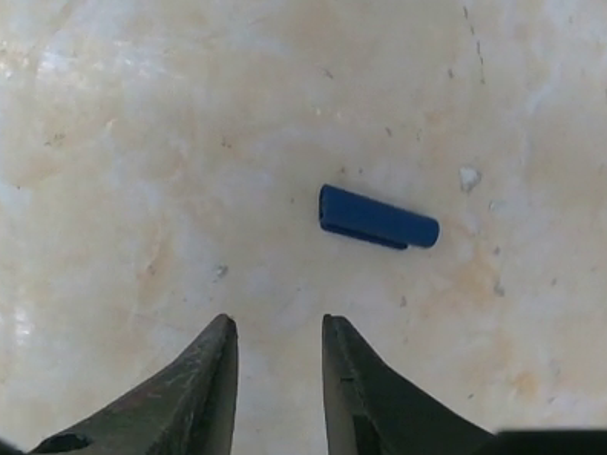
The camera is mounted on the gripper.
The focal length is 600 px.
The estimated depth of the spot at (456, 371) from the camera is 8.6 inches.
Measured in 3D, the distance from the spot at (472, 202) to the spot at (417, 293) is 1.5 inches.
Measured in 3D, the distance from the spot at (456, 371) to the spot at (503, 285) is 1.4 inches.
